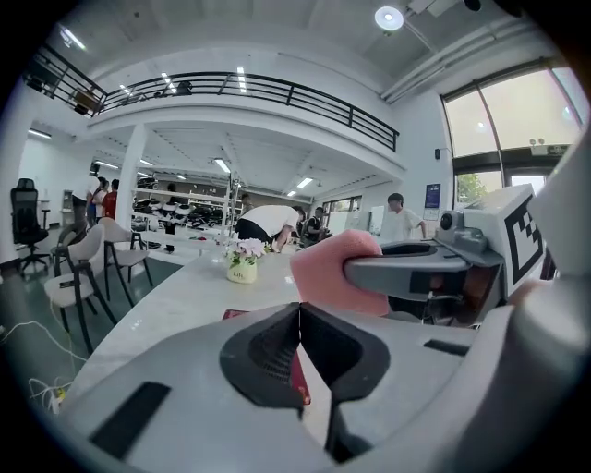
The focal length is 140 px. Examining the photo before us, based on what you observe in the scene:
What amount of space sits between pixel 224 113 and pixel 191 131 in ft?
4.536

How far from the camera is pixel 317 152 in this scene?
2.756 meters

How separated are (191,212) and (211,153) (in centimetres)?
247.6

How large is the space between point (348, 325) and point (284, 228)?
1366mm

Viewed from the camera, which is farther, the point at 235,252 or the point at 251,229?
the point at 251,229

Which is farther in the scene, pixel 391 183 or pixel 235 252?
pixel 391 183

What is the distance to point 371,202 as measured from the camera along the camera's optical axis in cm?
349.4

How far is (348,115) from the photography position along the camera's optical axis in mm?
2306

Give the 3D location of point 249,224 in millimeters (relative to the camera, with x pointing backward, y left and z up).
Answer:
(-1185, 410, 96)

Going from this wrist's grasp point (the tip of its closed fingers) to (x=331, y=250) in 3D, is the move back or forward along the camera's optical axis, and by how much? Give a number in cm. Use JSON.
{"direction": "forward", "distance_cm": 2.4}

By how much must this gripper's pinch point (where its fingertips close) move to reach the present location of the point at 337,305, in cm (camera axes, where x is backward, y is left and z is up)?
(-2.3, -3.5, -2.0)

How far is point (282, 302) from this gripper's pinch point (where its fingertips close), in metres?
0.403

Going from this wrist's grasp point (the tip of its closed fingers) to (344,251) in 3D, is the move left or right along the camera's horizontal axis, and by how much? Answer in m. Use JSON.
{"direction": "right", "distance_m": 0.038}

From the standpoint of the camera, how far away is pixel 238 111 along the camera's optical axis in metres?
1.711

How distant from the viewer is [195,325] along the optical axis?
0.857 feet

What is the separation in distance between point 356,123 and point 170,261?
4531 millimetres

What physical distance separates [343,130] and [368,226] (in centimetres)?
209.1

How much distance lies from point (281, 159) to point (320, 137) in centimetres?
170.6

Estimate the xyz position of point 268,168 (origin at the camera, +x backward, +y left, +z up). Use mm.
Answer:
(-4197, 910, 2139)

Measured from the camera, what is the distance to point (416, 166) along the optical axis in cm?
220.5

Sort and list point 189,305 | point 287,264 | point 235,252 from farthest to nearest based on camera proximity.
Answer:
1. point 287,264
2. point 235,252
3. point 189,305

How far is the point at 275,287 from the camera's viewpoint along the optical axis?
56.0 centimetres

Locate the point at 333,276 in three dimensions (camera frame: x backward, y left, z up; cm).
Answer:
(-13.3, -3.7, -4.2)

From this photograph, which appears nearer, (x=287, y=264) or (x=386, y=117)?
(x=287, y=264)

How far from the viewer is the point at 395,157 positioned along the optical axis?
2407mm

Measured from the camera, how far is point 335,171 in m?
3.668

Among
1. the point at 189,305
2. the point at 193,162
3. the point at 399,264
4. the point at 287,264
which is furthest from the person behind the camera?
the point at 193,162
